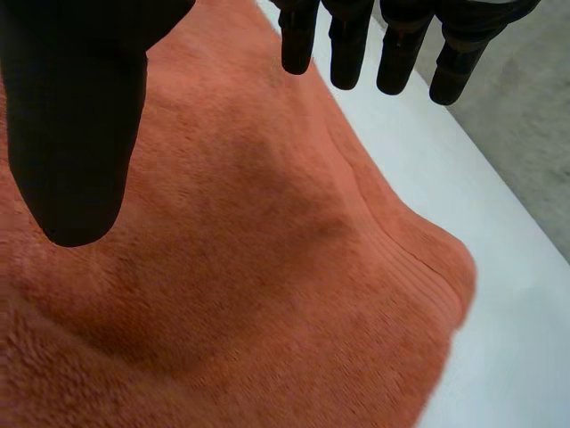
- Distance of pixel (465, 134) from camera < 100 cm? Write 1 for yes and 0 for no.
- 1
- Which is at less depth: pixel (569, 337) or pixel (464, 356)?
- Pixel (464, 356).
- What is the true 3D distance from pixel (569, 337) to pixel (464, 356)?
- 22.6 cm.
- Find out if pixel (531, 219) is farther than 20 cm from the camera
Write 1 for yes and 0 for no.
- 1
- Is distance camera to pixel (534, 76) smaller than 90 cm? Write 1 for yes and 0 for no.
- 1
